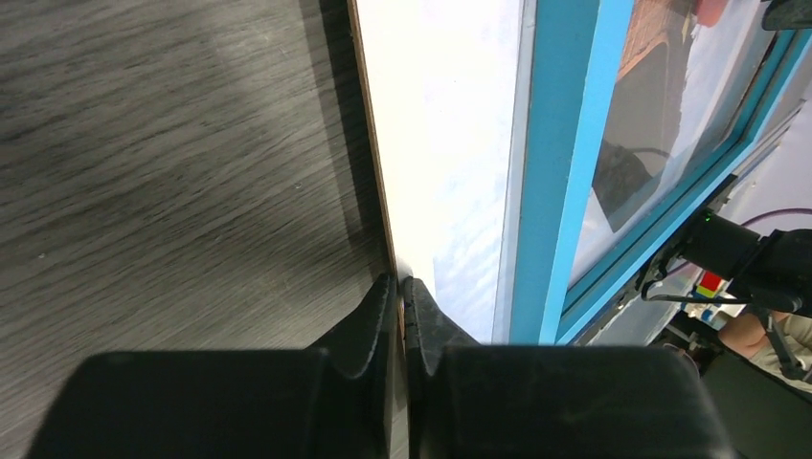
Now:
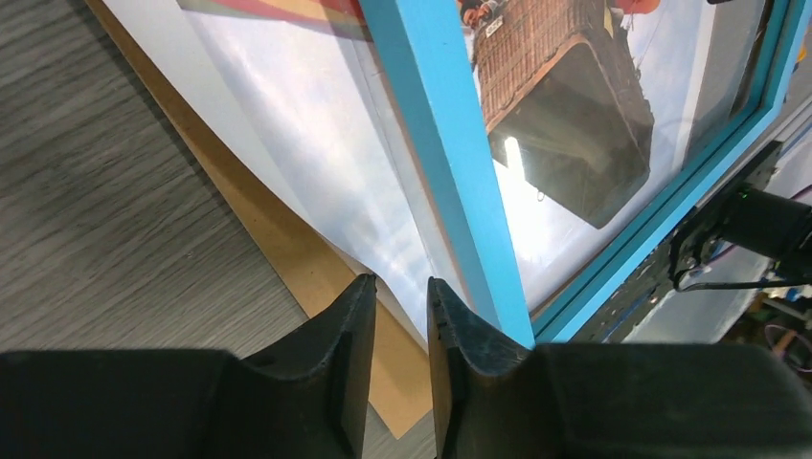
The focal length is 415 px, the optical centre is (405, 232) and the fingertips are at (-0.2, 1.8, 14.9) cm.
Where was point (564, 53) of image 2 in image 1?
[651, 49]
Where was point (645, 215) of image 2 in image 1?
[644, 225]
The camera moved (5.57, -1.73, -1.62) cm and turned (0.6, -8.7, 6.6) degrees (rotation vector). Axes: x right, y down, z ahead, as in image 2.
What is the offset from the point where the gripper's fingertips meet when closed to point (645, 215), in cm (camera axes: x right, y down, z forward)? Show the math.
In image 1: (644, 225)
Lens distortion: small
Without the rotation = (644, 225) rotated by (-0.6, 8.7, -6.6) degrees = (734, 195)
Shift in x = 734 - 645 = 89 px
Pixels from centre = 734 - 405 = 329 px
Depth = (focal length · move right - pixels from centre · move ahead) / shift = (415 · 5.57 - 329 · (-1.62)) / 89 = (2311.55 - (-532.98)) / 89 = 2844.53 / 89 = 32.0 cm
Right of the camera ≈ 18.8 cm
Down from the camera ≈ -1.3 cm
Offset = (right, down, depth) - fingertips = (18.8, -1.3, 32.0) - (-0.2, 1.8, 14.9) = (19.0, -3.1, 17.1) cm
Between the fingers? no
